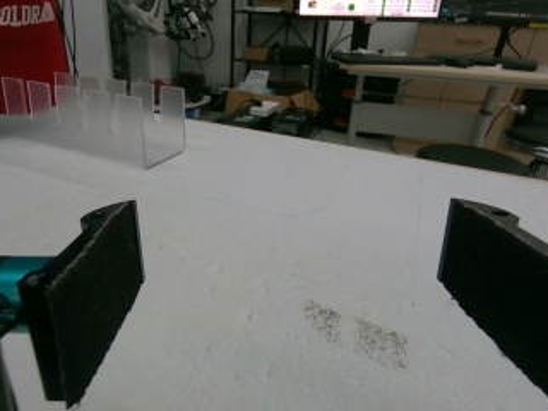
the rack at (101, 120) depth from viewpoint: 33.9 centimeters
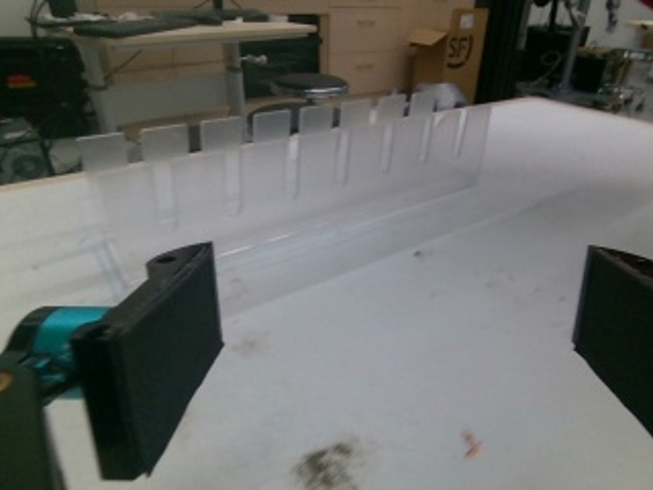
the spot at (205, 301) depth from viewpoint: 9.1 centimeters
